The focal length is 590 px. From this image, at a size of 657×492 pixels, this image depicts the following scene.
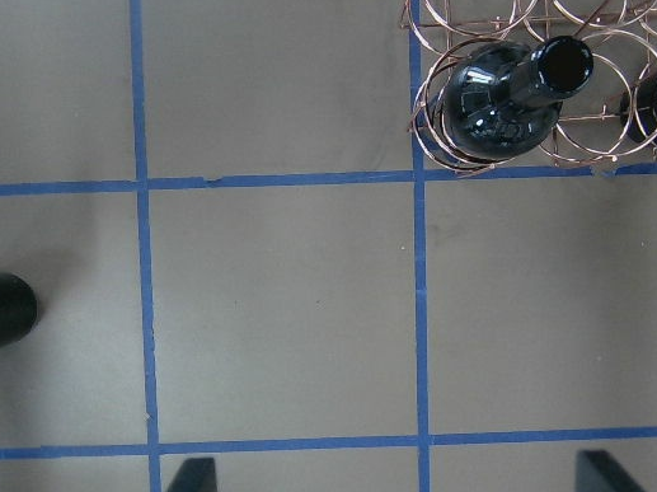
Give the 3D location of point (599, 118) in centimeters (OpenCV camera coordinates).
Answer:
(24.0, -11.3, 51.1)

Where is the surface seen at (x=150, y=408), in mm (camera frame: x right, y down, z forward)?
(-161, 148, 541)

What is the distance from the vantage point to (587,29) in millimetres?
505

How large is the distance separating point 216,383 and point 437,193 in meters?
0.263

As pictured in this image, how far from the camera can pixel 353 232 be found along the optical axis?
0.524 meters

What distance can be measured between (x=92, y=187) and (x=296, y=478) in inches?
12.64

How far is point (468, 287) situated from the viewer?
0.524 metres

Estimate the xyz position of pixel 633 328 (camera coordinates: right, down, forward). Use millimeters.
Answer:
(276, 75, 520)

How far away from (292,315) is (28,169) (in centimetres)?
26.8

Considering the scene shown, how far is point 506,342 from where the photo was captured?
1.724 feet

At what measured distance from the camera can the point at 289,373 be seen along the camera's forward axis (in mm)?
534

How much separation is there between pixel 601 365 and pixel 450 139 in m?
0.282

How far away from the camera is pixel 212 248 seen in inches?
20.85

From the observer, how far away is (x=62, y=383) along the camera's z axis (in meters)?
0.542

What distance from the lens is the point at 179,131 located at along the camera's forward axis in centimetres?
52.4

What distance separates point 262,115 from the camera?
0.521 metres

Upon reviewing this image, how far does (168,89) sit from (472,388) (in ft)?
1.248

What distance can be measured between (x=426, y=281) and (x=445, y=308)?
3.0 centimetres
